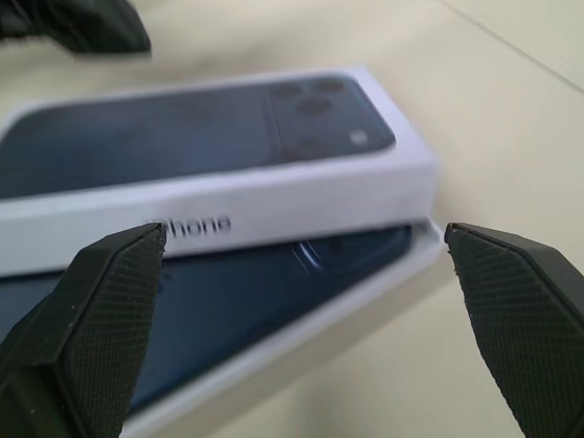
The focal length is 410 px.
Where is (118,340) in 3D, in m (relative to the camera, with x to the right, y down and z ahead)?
(-0.030, 0.021, 0.070)

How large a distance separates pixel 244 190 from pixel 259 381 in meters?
0.064

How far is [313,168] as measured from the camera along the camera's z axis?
14.5cm

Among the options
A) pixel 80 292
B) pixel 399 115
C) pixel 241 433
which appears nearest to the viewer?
pixel 80 292

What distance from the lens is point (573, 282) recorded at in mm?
71

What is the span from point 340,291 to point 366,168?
1.80 inches

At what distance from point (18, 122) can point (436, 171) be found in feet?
0.578

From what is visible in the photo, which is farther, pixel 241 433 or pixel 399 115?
pixel 399 115

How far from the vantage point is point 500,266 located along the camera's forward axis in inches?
3.21

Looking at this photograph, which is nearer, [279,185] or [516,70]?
[279,185]

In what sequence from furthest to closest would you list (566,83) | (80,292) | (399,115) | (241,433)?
(566,83) → (399,115) → (241,433) → (80,292)

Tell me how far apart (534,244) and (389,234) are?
0.276ft

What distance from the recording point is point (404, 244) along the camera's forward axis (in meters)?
0.166

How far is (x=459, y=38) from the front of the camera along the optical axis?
263 millimetres

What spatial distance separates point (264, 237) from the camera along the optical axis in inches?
6.09

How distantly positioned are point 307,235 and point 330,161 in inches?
1.18

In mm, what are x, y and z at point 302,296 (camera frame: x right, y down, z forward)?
(4, 28, 152)

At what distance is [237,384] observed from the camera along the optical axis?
0.455 feet

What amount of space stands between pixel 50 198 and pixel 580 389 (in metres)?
0.147

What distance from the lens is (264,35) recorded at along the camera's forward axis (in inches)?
10.53

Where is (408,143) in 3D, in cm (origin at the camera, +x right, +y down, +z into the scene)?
(4.3, -2.8, 15.6)

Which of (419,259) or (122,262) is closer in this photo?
(122,262)

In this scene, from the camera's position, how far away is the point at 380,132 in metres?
0.162
